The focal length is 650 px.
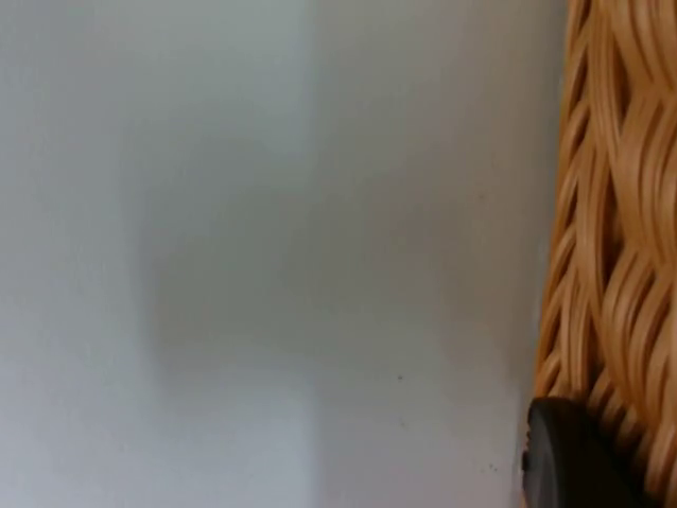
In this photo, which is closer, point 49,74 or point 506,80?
point 49,74

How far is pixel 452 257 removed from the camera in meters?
0.13

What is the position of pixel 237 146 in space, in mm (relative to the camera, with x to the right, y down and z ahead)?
(-17, -18, 111)

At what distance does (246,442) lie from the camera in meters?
0.12

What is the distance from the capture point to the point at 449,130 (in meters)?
0.12

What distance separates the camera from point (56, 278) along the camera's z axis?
10.7 cm

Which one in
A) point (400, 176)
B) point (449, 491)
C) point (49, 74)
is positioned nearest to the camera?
point (49, 74)

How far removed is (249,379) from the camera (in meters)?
0.12

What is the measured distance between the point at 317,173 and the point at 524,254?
4.7 cm

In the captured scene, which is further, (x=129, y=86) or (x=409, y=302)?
(x=409, y=302)

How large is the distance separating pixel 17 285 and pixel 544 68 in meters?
0.10

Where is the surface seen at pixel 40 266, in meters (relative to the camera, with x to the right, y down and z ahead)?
(-0.048, 0.002, 0.106)

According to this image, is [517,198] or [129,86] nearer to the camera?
[129,86]

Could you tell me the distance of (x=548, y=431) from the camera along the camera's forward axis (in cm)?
11.5

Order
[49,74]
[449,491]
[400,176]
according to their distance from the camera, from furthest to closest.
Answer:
[449,491], [400,176], [49,74]

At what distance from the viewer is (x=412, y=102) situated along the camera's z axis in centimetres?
11.7

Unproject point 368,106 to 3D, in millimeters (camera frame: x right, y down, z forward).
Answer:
(5, -26, 115)

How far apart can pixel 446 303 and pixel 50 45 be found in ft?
0.27

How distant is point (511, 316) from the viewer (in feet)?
0.44

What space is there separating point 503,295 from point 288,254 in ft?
0.15

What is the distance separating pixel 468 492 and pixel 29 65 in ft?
0.39

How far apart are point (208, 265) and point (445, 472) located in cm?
6.9

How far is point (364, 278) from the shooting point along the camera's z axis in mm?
122
